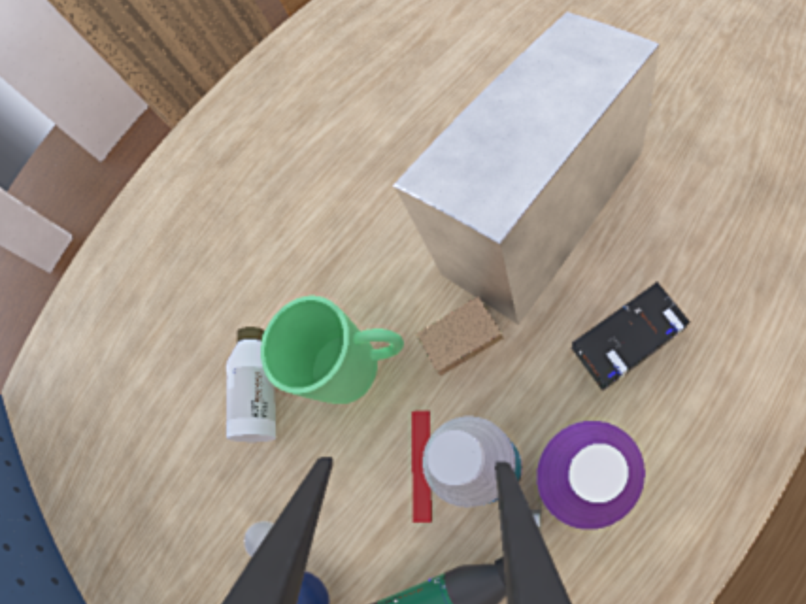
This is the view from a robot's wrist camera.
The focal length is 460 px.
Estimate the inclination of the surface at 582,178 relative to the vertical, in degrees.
0
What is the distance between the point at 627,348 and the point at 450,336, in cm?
15
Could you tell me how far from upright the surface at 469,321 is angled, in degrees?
90
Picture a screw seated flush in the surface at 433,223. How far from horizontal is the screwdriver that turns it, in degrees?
0
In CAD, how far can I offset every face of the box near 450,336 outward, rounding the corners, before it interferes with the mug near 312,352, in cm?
2
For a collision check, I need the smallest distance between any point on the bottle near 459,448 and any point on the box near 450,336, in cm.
6
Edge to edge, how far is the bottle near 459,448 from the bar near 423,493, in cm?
2
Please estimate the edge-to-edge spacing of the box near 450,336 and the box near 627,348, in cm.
6
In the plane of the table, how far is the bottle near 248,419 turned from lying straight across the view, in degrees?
85
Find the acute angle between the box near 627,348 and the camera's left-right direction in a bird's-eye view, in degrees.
29
